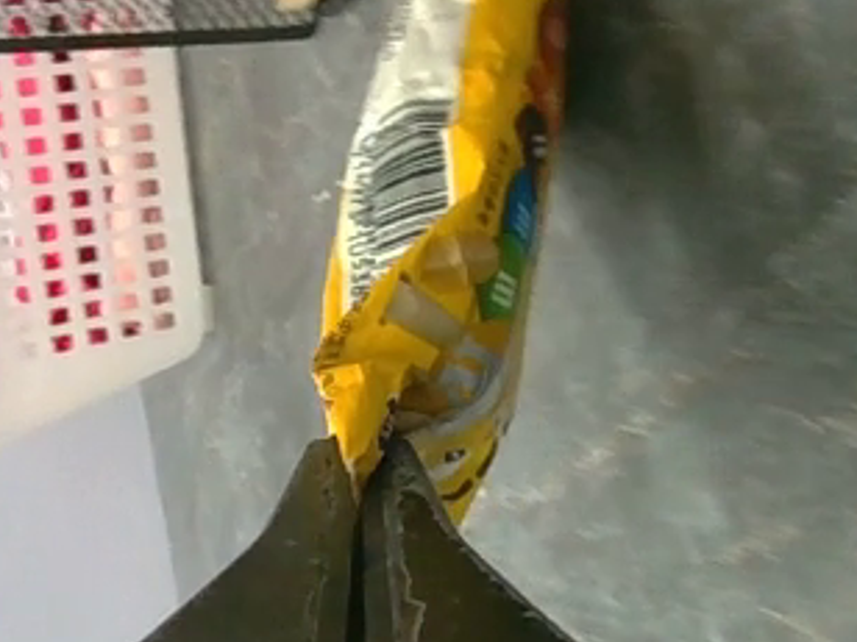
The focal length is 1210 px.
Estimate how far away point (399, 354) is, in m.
0.144
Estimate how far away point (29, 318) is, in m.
0.434
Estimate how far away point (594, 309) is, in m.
0.206
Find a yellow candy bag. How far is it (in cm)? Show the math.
Position in the image: (452, 151)
Edge pixels: (355, 140), (550, 171)
Size in the image = √((550 − 355)² + (171 − 140)²) = 197 px
Physical size ≈ 2.7 cm
Depth = focal length × physical size ÷ size in the image = 1210 × 2.7 ÷ 197 = 16.6 cm
